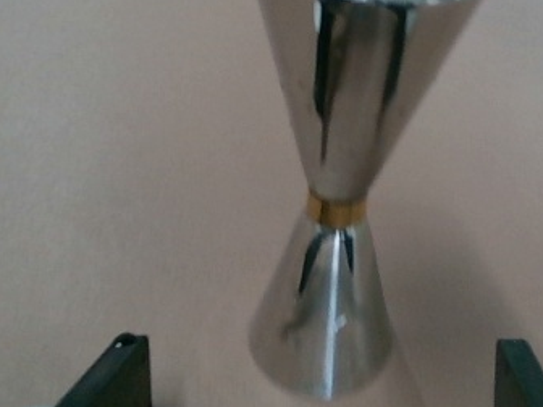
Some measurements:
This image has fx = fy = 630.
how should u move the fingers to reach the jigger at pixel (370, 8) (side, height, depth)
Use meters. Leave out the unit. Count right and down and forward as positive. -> [0.011, -0.085, -0.057]
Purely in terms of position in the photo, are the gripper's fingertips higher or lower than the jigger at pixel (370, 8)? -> lower
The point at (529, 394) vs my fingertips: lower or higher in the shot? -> lower
